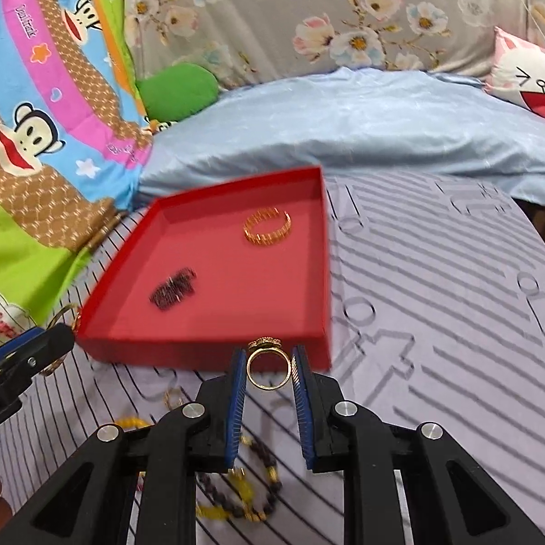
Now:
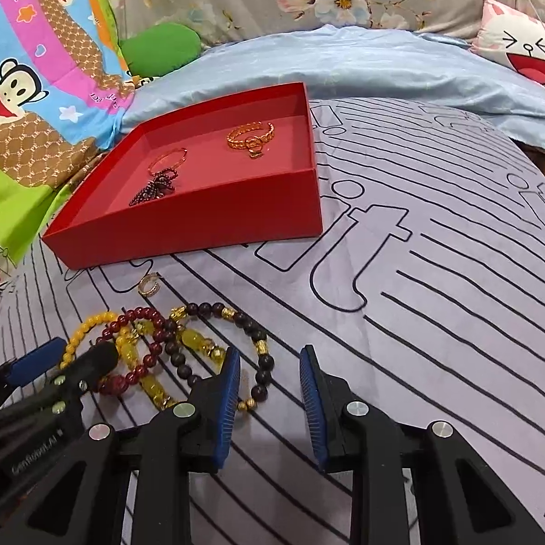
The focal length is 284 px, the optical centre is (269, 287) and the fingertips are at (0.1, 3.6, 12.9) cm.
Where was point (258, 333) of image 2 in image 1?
[269, 459]
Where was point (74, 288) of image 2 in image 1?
[103, 382]
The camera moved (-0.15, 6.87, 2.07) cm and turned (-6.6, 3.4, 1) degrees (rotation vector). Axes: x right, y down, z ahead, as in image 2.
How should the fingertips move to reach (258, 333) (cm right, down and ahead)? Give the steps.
Same point in image 1: (269, 459)
Lens distortion: too large to triangulate
Depth ≈ 14.8 cm
Right of the camera = (x - centre x) · depth / focal length = (258 - 269) · 14.8 / 284 = -0.6 cm
Down from the camera = (y - centre y) · depth / focal length = (333 - 287) · 14.8 / 284 = 2.4 cm
Offset = (right, down, depth) - fingertips = (-0.6, 2.4, 14.8) - (0.1, 3.6, 12.9) = (-0.7, -1.2, 1.9) cm
Is that point where the fingertips would close? no
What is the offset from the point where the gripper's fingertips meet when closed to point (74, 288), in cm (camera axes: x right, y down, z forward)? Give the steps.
Same point in image 1: (103, 382)
Lens distortion: too large to triangulate
Depth ≈ 21.6 cm
Right of the camera ≈ -17.9 cm
Down from the camera ≈ 0.1 cm
Offset = (right, down, depth) - fingertips = (-17.9, 0.1, 21.6) - (0.1, 3.6, 12.9) = (-18.0, -3.5, 8.7) cm
Is that point where the fingertips would close? no
